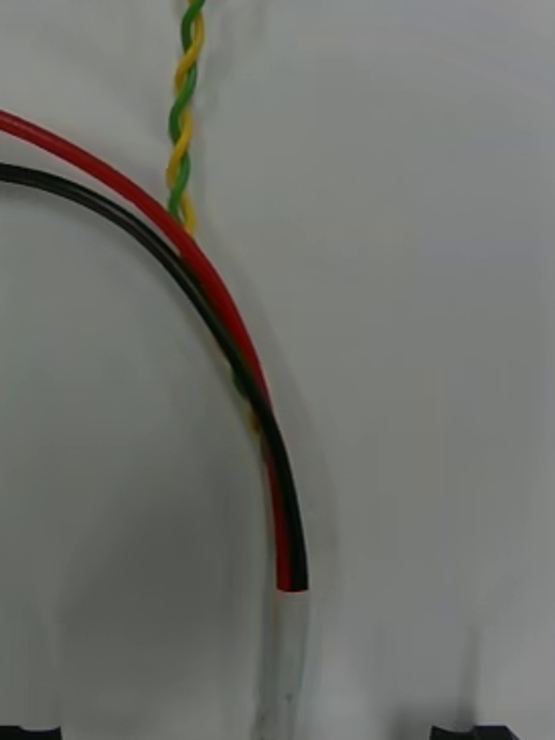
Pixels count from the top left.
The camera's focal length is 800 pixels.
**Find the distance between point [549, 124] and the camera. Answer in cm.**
9.0 centimetres

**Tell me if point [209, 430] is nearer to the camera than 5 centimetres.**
no

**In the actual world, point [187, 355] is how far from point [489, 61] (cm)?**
4.7 centimetres

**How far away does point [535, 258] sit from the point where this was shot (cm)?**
9.4 centimetres

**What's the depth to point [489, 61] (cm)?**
8.8 centimetres

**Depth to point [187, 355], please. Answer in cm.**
9.6 centimetres

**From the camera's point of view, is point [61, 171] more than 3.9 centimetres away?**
yes

